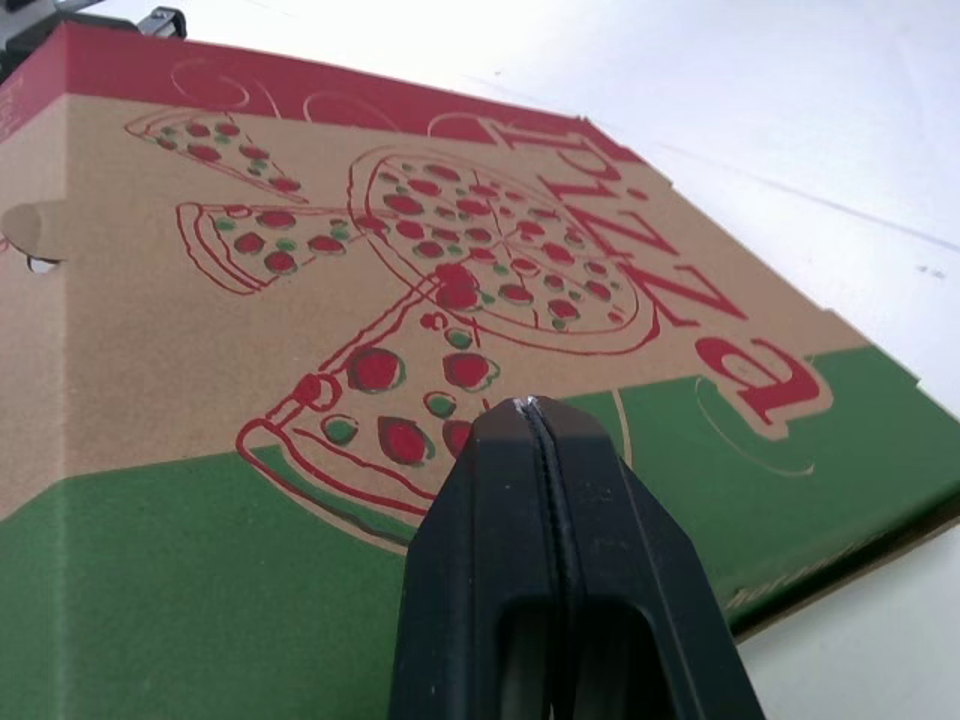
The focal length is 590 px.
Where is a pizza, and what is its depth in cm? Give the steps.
Pixel: (245, 246)
Edge pixels: (187, 247), (347, 251)
Size in pixels = √((347 - 187)² + (251 - 247)²) = 160 px
Physical size ≈ 3.5 cm
Distance = focal length × physical size / size in pixels = 590 × 3.5 / 160 = 12.9 cm
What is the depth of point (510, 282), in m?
0.15
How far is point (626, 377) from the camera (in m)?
0.14
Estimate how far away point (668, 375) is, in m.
0.14
